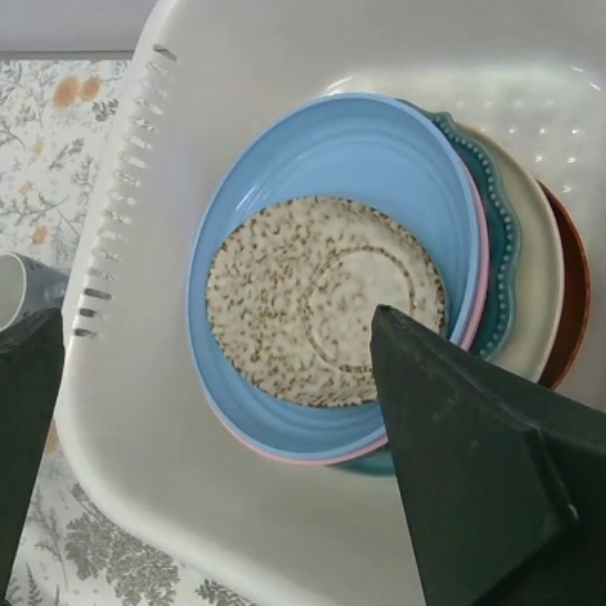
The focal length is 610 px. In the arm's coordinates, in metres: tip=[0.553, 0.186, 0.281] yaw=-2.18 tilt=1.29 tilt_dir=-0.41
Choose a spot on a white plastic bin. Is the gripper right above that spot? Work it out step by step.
White plastic bin: pixel (520, 0)
Spot straight below the gripper: (469, 405)
Gap right in the image ~ 0.072 m
Gap up in the image ~ 0.206 m
Image right, in the arm's axes = (cos(yaw), sin(yaw)) = (cos(-2.18), sin(-2.18)) = (-0.572, -0.820)
Image up, in the arm's axes = (-sin(yaw), cos(yaw)) = (0.820, -0.572)
Move = gap right * image right + gap up * image up = 0.072 * (-0.572, -0.820) + 0.206 * (0.820, -0.572) = (0.128, -0.177) m
Target = tip + move = (0.553, 0.186) + (0.128, -0.177) = (0.681, 0.009) m
Length of the move = sqrt(0.128**2 + (-0.177)**2) = 0.218 m
Lined up (within 0.02 m)? 0.218 >= 0.02, so no
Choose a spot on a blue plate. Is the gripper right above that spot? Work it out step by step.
Blue plate: pixel (367, 149)
Spot straight below the gripper: (469, 405)
Gap right in the image ~ -0.017 m
Gap up in the image ~ 0.132 m
Image right, in the arm's axes = (cos(yaw), sin(yaw)) = (cos(-2.18), sin(-2.18)) = (-0.572, -0.820)
Image up, in the arm's axes = (-sin(yaw), cos(yaw)) = (0.820, -0.572)
Move = gap right * image right + gap up * image up = -0.017 * (-0.572, -0.820) + 0.132 * (0.820, -0.572) = (0.118, -0.062) m
Target = tip + move = (0.553, 0.186) + (0.118, -0.062) = (0.671, 0.124) m
Length of the move = sqrt(0.118**2 + (-0.062)**2) = 0.133 m
Lined up (within 0.02 m)? 0.133 >= 0.02, so no
